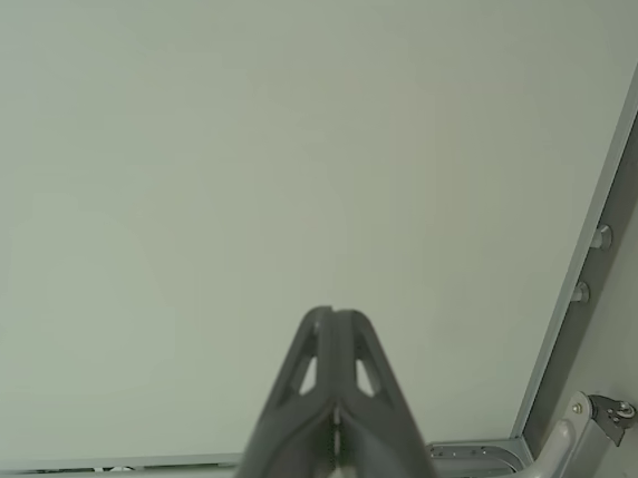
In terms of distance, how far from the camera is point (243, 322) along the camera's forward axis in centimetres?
76.9

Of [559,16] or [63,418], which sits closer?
[559,16]

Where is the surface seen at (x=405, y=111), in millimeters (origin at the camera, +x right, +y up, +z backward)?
(100, 145, -643)

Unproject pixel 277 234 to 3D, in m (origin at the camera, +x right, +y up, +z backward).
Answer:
(-0.053, 0.005, -0.706)

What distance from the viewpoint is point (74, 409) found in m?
0.82

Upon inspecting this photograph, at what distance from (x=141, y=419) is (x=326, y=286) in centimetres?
37.5

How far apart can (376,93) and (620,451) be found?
0.61 metres

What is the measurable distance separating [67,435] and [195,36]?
65.2cm

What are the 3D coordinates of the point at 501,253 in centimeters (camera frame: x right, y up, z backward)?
(25.0, -2.1, -75.1)

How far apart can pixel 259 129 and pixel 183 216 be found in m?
0.15

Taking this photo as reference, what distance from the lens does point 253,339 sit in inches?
30.92

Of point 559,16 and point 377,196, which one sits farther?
point 377,196

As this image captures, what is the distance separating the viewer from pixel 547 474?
78.8 cm

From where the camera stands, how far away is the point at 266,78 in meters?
0.61

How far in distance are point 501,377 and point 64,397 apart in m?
0.68

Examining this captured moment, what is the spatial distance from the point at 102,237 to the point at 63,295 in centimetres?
10.8

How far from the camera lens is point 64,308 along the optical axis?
2.385 feet

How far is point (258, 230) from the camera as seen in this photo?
0.70 meters

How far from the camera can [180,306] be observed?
0.75 meters

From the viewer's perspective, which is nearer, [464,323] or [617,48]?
[617,48]

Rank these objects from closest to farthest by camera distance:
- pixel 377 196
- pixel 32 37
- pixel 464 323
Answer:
pixel 32 37 → pixel 377 196 → pixel 464 323

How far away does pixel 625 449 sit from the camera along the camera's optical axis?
2.461 ft

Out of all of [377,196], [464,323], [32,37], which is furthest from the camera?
[464,323]
